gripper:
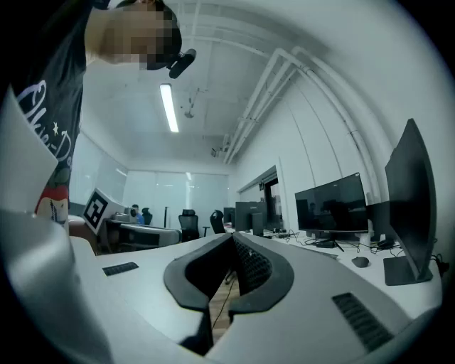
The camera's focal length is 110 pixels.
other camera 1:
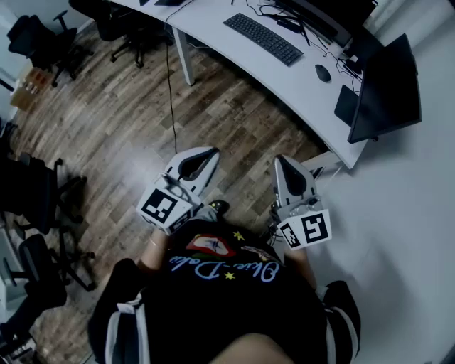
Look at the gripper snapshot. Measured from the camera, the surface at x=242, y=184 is 3.1 meters away.
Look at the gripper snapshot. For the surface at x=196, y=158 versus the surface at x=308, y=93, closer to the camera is the surface at x=308, y=93.
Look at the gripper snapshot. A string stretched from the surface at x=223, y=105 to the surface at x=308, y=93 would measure 2.1 meters.
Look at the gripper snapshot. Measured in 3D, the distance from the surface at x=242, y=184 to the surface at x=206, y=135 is 2.2 meters.
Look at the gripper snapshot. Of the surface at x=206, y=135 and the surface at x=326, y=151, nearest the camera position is the surface at x=326, y=151.
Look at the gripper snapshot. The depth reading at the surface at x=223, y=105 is 2.4 meters.
